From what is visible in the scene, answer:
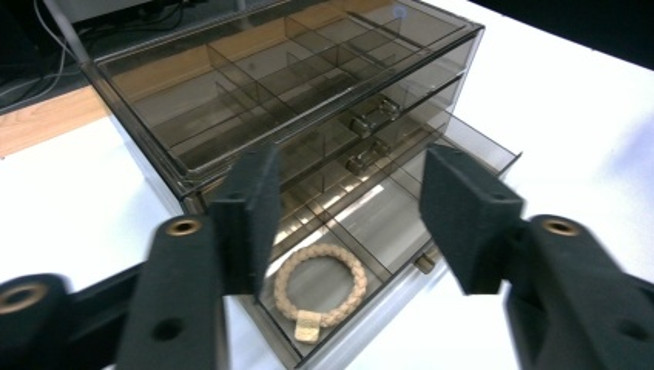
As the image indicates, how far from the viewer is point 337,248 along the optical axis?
232 mm

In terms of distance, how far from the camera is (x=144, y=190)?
0.27 meters

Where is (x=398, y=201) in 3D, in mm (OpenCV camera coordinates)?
(57, 13, 267)

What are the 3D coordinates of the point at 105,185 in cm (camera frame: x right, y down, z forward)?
(-18.1, 0.0, 27.1)

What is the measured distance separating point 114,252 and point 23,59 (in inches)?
67.83

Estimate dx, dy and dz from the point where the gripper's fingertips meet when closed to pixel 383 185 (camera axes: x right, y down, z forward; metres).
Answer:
(0.036, -0.002, 0.164)

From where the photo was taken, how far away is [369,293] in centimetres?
21.8

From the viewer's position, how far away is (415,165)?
0.955ft

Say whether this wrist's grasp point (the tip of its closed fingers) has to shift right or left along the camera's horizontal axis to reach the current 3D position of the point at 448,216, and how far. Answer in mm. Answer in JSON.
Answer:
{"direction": "right", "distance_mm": 23}

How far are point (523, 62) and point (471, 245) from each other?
1.360ft

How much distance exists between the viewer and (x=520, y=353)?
0.07 meters

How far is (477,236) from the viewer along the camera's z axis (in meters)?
0.08

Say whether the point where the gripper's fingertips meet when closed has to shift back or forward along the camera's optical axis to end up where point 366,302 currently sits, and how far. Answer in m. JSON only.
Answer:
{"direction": "forward", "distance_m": 0.076}

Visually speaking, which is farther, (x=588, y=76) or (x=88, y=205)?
(x=588, y=76)

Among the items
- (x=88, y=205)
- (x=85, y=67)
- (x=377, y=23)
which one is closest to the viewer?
(x=85, y=67)

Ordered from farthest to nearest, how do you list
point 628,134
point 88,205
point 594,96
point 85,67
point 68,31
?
point 68,31 > point 594,96 > point 628,134 > point 88,205 > point 85,67

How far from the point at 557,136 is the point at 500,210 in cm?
31.2

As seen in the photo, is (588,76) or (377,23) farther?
(588,76)

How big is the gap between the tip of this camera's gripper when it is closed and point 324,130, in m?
0.08

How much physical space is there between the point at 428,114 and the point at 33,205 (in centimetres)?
31.5

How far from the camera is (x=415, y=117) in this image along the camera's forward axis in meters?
0.25

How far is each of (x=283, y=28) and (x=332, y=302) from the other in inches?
8.33

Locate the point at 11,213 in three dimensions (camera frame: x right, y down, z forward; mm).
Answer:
(-240, 21, 252)

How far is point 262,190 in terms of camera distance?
8.3cm

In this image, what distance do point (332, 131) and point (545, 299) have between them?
139 millimetres

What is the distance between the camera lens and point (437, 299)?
8.63 inches

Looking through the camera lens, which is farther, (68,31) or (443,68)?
(68,31)
